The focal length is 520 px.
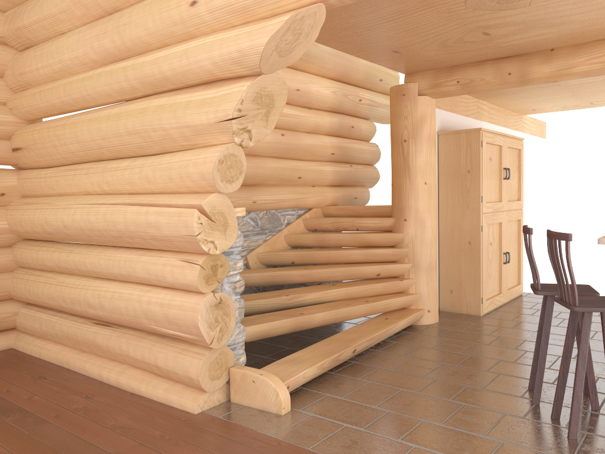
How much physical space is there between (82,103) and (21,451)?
300 cm

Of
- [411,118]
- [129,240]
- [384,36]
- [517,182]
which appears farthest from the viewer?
[517,182]

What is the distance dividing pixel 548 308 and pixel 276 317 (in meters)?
2.33

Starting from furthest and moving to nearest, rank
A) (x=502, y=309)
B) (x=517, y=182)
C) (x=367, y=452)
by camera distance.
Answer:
(x=517, y=182) → (x=502, y=309) → (x=367, y=452)

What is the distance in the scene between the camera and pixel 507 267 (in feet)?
25.1

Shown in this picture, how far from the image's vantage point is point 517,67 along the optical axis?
18.1 feet

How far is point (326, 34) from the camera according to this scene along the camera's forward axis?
4722mm

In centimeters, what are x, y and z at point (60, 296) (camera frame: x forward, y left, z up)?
(506, 234, -67)

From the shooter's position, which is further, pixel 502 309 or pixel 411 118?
pixel 502 309

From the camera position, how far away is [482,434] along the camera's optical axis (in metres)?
3.44

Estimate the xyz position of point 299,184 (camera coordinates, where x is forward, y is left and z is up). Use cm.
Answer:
(669, 3, 55)

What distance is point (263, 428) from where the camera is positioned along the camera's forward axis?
3.60 meters

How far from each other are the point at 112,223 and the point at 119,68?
1.28 m

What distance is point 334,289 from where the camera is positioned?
18.8ft

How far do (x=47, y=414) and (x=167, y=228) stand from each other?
1.65m

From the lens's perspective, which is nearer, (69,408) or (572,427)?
(572,427)

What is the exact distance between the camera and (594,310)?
3.25m

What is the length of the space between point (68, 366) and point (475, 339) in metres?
4.16

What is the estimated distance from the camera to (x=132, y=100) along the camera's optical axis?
4490 millimetres

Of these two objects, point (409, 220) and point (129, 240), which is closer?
point (129, 240)

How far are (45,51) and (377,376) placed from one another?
14.2ft

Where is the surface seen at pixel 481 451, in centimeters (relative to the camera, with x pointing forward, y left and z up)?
(321, -110, -138)

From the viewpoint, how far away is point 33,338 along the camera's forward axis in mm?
5617
